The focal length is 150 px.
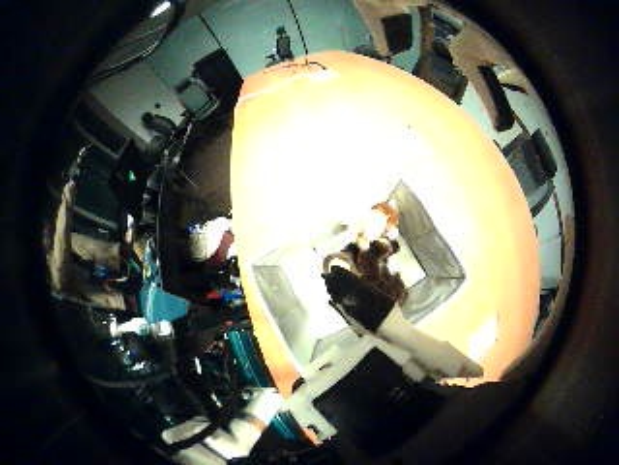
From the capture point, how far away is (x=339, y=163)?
0.456m

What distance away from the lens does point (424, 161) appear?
0.386 metres

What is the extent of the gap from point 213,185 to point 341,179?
1918 millimetres

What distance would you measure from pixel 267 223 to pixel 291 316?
0.287 metres

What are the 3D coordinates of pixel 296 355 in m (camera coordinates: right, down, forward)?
(-0.017, 0.220, 0.199)

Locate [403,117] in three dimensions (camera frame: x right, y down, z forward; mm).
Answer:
(427, -490, 456)

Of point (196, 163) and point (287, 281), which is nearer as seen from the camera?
point (287, 281)

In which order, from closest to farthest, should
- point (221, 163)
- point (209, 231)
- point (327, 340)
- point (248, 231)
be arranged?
point (327, 340), point (248, 231), point (209, 231), point (221, 163)

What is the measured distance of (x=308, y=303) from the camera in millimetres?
348

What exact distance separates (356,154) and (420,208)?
0.325 meters

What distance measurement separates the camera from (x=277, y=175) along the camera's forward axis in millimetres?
504

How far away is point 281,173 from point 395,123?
1.714 feet

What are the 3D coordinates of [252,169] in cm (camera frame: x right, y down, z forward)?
(-22.1, -24.0, 54.7)

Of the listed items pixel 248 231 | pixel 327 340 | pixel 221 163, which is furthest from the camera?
pixel 221 163

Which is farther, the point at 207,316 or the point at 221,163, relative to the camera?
the point at 221,163

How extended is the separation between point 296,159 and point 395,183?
37.0cm

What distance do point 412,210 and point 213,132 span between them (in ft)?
11.172

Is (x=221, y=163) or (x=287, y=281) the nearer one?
(x=287, y=281)

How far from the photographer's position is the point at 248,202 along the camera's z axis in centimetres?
50.2

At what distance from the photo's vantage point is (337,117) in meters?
0.530

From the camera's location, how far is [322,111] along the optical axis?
566 mm

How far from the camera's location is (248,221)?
0.479m

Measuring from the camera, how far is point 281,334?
0.681 ft
